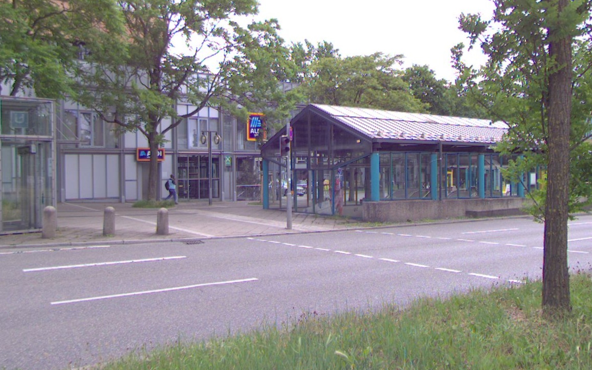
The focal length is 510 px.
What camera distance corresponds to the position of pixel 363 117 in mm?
21277

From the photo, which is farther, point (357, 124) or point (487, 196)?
point (487, 196)

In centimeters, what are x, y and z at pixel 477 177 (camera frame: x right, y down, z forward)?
(823, -36, 2331)

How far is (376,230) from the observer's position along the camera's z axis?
15.3 meters

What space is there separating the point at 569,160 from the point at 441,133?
17.8 metres

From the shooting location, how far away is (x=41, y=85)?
15161 mm

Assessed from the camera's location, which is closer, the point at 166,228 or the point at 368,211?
the point at 166,228

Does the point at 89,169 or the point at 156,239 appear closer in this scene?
the point at 156,239

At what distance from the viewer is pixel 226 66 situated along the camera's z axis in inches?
917

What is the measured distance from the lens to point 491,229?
599 inches

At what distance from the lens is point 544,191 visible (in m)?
4.45

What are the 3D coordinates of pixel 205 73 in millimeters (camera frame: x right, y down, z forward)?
(-5874, -6953, 32386)

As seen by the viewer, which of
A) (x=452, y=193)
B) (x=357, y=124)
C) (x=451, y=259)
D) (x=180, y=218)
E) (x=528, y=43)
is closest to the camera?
(x=528, y=43)

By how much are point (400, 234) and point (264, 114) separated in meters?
17.7

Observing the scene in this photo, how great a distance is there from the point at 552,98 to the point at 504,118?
86cm

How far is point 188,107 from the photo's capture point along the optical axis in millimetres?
31742

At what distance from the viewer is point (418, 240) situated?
1240cm

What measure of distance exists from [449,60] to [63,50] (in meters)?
16.7

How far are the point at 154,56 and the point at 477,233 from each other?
1852cm

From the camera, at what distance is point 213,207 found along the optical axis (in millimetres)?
22701

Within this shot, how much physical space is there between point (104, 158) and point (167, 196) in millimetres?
5242

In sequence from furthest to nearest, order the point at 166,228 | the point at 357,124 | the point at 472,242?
the point at 357,124, the point at 166,228, the point at 472,242

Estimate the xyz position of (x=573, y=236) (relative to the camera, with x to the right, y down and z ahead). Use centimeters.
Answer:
(701, 125, 1311)
